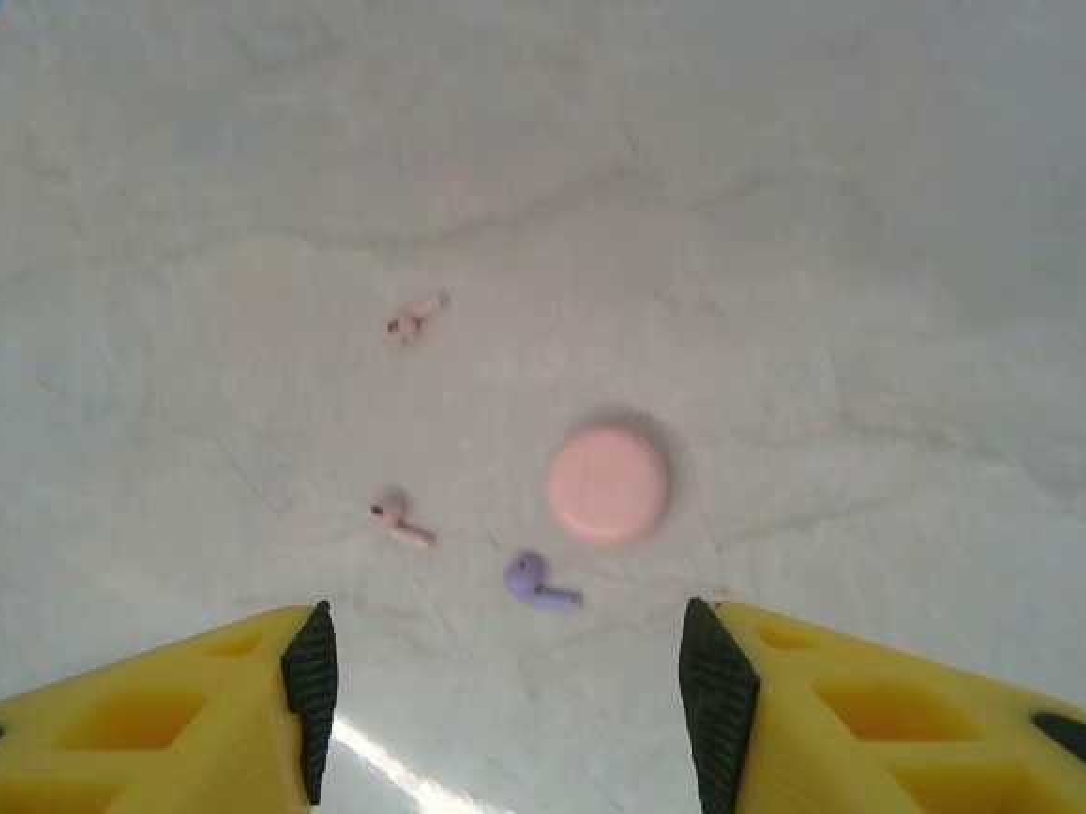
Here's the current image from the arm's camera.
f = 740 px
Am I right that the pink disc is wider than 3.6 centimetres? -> yes
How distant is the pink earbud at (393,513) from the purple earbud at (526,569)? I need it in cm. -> around 6.8 centimetres
